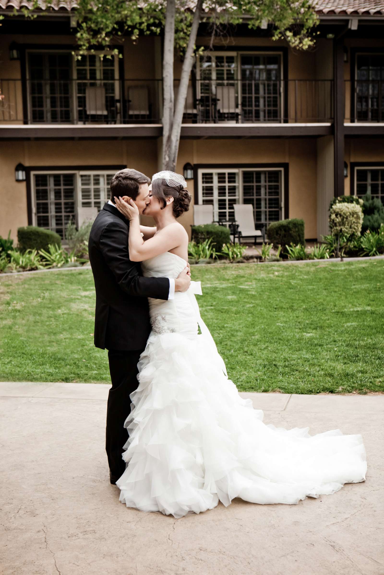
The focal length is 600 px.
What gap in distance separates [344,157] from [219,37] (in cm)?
482

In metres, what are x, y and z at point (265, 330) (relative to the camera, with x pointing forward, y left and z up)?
(7.32, -0.90, -0.53)

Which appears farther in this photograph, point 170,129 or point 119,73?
point 119,73

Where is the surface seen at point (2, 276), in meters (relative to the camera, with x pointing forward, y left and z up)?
(11.03, 3.49, 0.21)

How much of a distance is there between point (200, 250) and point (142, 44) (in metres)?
7.25

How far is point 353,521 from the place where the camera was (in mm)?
2949

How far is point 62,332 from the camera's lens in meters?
7.64

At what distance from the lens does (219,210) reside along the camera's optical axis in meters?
16.9

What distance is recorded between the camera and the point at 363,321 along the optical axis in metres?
7.48

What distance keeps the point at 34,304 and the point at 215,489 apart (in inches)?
249

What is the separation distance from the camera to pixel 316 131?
1550 centimetres

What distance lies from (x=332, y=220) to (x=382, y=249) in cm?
129

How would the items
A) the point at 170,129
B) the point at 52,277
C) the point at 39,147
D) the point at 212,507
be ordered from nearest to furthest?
the point at 212,507
the point at 52,277
the point at 170,129
the point at 39,147

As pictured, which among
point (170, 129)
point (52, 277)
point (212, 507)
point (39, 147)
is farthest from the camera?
point (39, 147)

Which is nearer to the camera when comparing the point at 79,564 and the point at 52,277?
the point at 79,564

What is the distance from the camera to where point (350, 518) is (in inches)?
117

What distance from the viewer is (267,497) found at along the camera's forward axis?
10.5ft

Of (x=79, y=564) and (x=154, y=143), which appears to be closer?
(x=79, y=564)

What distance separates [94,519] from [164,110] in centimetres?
1111

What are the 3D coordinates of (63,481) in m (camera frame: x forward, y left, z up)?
(3.50, 0.75, -1.13)

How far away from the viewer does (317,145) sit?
1706 cm

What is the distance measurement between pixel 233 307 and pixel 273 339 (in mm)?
1673

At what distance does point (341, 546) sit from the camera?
2713 millimetres
